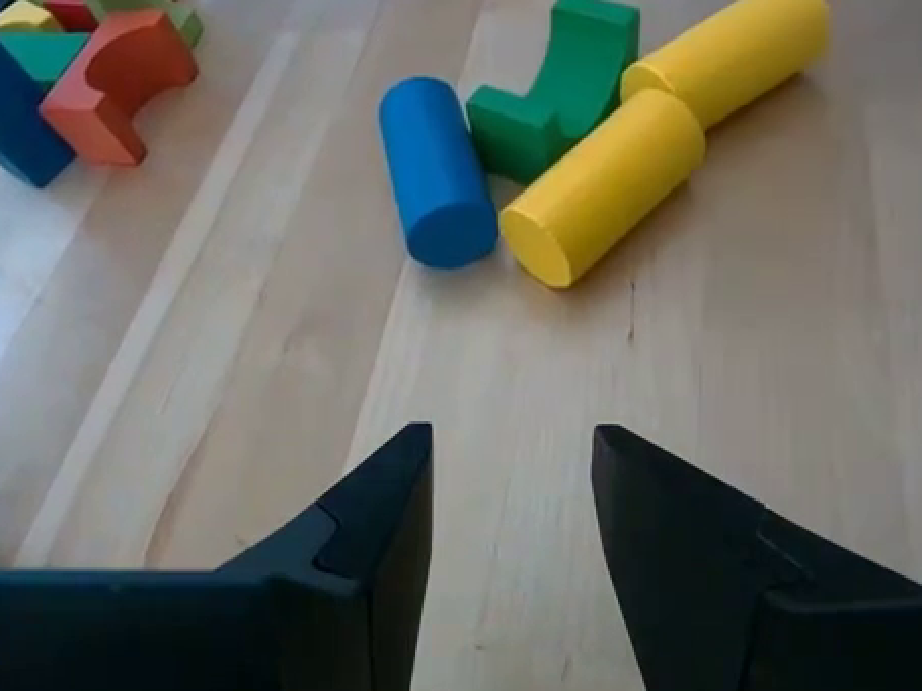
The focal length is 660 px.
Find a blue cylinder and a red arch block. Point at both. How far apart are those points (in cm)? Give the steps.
Blue cylinder: pixel (438, 177), depth ≈ 19.5 cm
Red arch block: pixel (136, 63), depth ≈ 27.8 cm
Gap in the image plane ≈ 14.6 cm
Depth gap = 27.8 − 19.5 = 8.3 cm
Straight-line distance = √(gap in the image plane² + depth gap²) = √(14.6² + 8.3²) = 16.8 cm
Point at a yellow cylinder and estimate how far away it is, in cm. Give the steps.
Position in the image: (758, 43)
Edge pixels: (706, 21), (753, 99)
Size in the image = √((753 − 706)² + (99 − 21)²) = 91 px
Real size ≈ 2.8 cm
Distance from the camera = focal length × real size / size in the image = 660 × 2.8 / 91 = 20.3 cm
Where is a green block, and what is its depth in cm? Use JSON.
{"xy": [527, 128], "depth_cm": 20.2}
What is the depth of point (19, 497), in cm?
20.3
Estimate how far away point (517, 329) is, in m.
0.196
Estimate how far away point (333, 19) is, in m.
0.293
